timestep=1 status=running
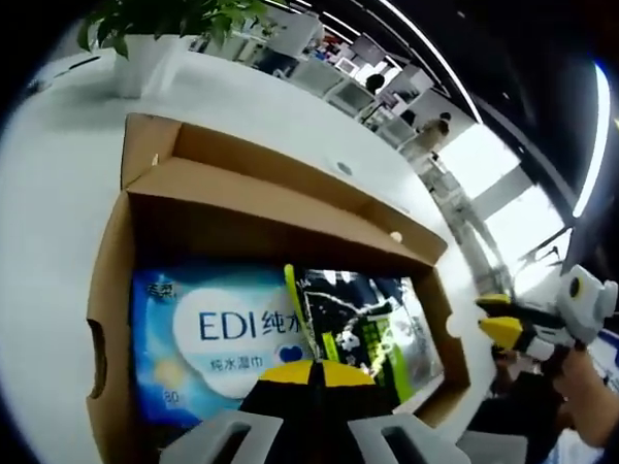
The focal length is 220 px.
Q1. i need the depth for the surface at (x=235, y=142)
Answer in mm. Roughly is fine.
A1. 226

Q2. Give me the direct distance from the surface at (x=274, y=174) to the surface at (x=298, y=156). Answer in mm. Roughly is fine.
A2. 139

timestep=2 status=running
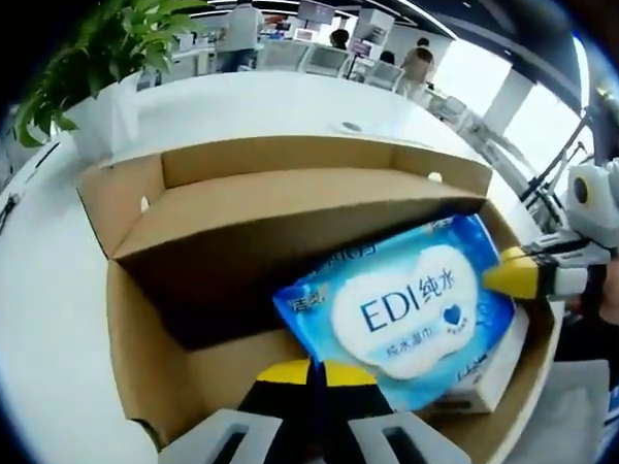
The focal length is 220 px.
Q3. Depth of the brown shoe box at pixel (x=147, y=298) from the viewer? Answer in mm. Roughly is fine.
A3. 82

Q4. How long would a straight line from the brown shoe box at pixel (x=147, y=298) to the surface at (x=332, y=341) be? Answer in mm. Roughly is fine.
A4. 101

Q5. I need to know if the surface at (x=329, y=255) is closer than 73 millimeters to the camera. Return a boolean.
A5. false

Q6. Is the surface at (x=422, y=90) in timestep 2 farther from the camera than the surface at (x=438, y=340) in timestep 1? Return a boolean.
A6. true

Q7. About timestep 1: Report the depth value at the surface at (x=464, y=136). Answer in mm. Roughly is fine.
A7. 3766

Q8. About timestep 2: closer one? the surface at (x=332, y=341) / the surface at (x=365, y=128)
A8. surface at (x=332, y=341)

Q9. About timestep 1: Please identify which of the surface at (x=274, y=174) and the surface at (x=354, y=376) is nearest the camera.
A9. surface at (x=354, y=376)

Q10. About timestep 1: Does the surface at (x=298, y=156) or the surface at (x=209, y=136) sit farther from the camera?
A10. surface at (x=298, y=156)

